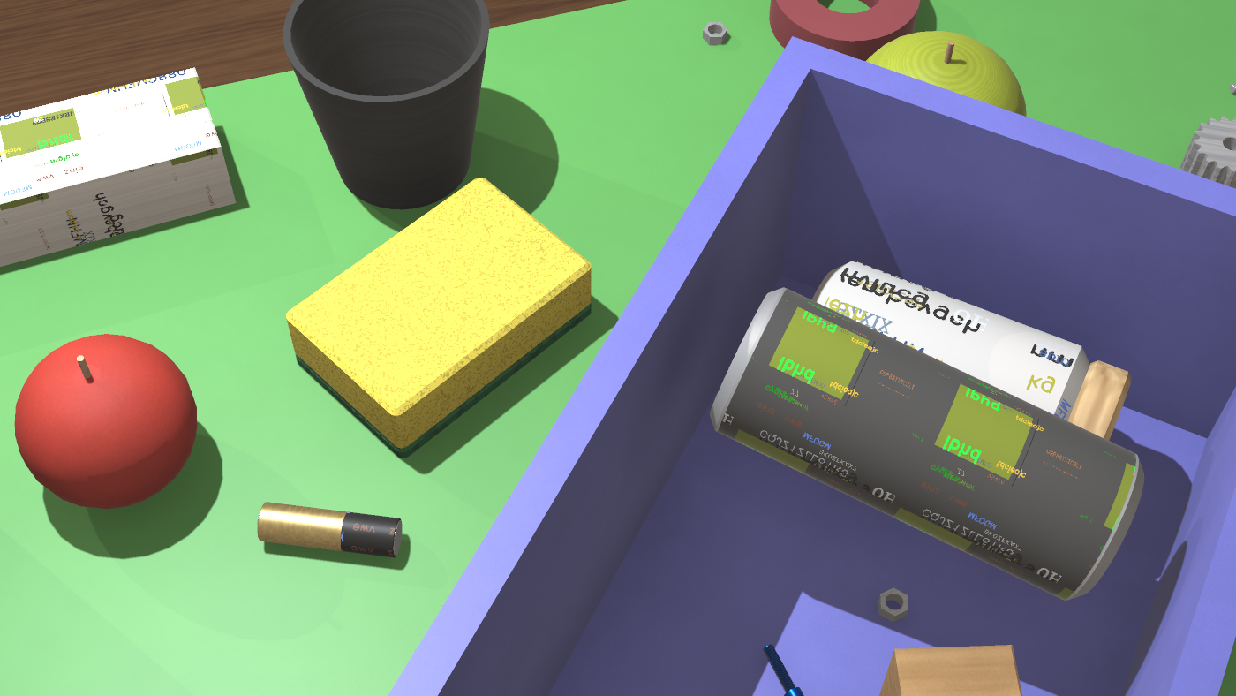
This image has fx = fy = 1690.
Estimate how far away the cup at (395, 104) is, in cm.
66.0
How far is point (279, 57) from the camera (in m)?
1.658
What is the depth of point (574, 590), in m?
0.555
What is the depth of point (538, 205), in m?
0.710
